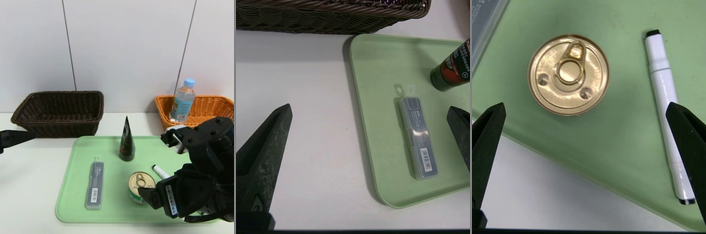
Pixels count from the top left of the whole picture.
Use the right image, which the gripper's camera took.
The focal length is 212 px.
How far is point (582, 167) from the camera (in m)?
0.200
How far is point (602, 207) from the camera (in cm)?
19.8
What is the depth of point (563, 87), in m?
0.169
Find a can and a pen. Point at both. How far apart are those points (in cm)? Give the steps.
Can: at (568, 74), depth ≈ 16.9 cm
Pen: at (664, 94), depth ≈ 18.2 cm
Gap in the image plane ≈ 8.4 cm
Depth gap = 18.2 − 16.9 = 1.3 cm
Distance = √(gap in the image plane² + depth gap²) = √(8.4² + 1.3²) = 8.5 cm
